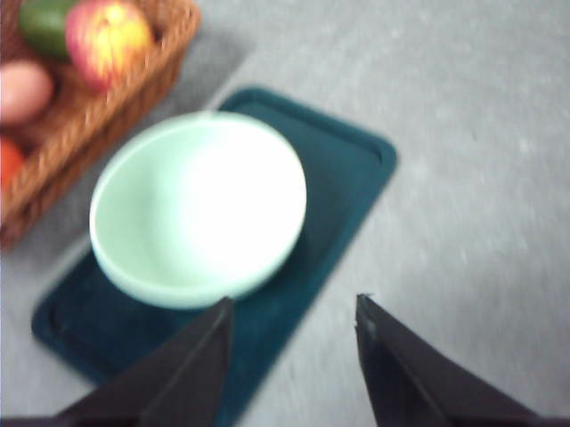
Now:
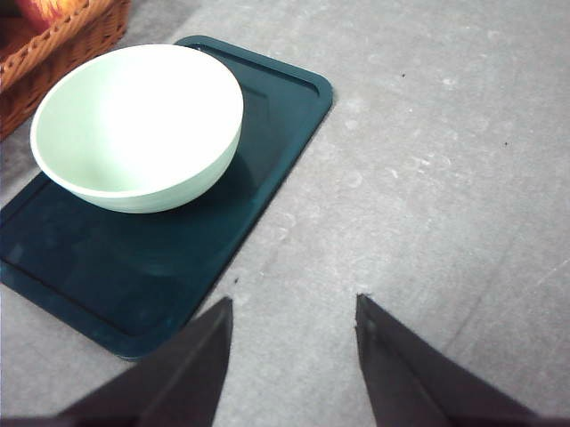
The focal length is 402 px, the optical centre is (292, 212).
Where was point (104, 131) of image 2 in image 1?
[162, 205]
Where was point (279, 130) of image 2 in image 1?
[338, 200]
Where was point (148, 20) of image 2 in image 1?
[201, 65]
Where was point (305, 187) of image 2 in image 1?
[366, 268]
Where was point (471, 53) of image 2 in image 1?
[551, 111]
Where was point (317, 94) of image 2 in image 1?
[379, 160]
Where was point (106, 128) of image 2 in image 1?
[164, 202]
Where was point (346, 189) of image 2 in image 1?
[410, 274]
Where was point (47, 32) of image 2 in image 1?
[104, 100]
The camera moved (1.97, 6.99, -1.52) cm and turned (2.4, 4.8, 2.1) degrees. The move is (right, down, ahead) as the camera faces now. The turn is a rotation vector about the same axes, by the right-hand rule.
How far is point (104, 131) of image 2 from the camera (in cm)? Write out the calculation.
Match in image 1: (162, 205)
Lens distortion: small
With the camera's turn undone = (162, 205) rotated by (-2.4, -4.8, -2.1) degrees = (124, 227)
Disparity in y = 227 − 131 = 96 px
Pixels from centre = 227 − 212 = 15 px
Depth = (focal length × move down − pixels from centre × move ahead) ÷ disparity = (402 × 6.99 − 15 × (-1.52)) ÷ 96 = (2809.98 − (-22.8)) ÷ 96 = 2832.78 ÷ 96 = 29.5 cm
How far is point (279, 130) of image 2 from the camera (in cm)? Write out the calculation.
Match in image 1: (338, 200)
Lens distortion: small
With the camera's turn undone = (338, 200) rotated by (-2.4, -4.8, -2.1) degrees = (304, 216)
Disparity in y = 216 − 130 = 86 px
Pixels from centre = 216 − 212 = 4 px
Depth = (focal length × move down − pixels from centre × move ahead) ÷ disparity = (402 × 6.99 − 4 × (-1.52)) ÷ 86 = (2809.98 − (-6.08)) ÷ 86 = 2816.06 ÷ 86 = 32.7 cm
